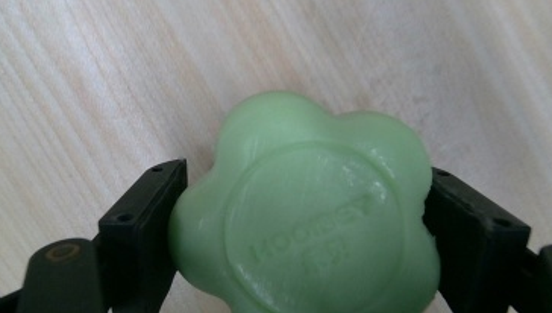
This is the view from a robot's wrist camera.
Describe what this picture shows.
A pale green, flower-shaped object that looks like a bar of soap sits between two black gripper fingers above a light surface with a streaky grain.
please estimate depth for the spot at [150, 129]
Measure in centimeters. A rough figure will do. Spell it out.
Eleven centimetres.
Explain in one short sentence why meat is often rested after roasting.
Resting lets the juices settle back into the meat so fewer run out when it is cut.
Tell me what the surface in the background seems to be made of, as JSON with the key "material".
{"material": "wood"}
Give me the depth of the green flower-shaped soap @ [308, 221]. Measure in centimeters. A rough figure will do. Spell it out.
Seven centimetres.
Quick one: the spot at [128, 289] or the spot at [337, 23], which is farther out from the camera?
The spot at [337, 23].
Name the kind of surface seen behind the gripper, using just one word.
Tabletop
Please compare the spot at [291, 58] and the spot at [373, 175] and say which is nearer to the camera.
The spot at [373, 175].
